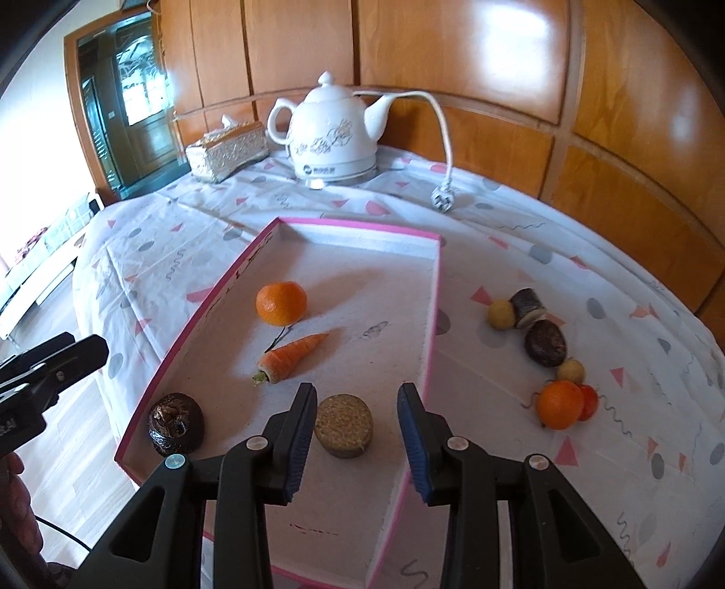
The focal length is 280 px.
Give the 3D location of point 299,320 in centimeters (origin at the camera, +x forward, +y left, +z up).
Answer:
(23.6, 4.8, -0.3)

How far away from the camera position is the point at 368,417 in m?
0.15

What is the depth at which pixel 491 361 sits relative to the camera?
0.21m

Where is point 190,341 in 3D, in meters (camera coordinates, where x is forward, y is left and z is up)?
(0.204, 0.138, -0.021)

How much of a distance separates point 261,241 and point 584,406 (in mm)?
346

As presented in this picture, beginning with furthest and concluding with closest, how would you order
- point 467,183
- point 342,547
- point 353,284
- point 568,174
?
point 467,183 > point 568,174 > point 353,284 > point 342,547

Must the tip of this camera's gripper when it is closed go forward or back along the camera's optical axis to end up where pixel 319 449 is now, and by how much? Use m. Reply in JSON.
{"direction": "forward", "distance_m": 0.036}

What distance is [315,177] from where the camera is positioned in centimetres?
41.4

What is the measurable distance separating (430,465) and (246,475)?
0.169 ft

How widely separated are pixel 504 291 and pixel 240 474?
0.28 metres

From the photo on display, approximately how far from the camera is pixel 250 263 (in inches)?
10.65

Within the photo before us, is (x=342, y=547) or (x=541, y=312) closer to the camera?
(x=342, y=547)

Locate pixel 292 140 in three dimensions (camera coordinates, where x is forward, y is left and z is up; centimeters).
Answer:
(38.3, 10.3, 28.8)

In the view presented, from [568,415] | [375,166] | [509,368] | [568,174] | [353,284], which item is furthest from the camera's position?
[375,166]

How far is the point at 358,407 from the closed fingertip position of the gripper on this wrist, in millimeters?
32

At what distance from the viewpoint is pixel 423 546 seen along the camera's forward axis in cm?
12.3

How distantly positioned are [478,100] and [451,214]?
0.697 ft

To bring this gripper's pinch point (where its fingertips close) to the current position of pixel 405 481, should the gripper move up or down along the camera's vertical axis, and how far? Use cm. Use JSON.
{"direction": "down", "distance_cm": 5.1}

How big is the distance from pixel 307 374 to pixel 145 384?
0.16m

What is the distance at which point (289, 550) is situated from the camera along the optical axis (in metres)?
0.12

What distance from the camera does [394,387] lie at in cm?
19.4

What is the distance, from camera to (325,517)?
136mm

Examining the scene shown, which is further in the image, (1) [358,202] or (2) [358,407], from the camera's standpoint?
(1) [358,202]

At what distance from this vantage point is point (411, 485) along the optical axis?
150 millimetres

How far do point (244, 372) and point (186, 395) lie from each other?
0.05 metres

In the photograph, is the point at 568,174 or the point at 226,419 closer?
the point at 226,419

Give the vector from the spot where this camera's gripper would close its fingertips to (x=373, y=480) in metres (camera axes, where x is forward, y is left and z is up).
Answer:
(0.022, -0.010, -0.066)
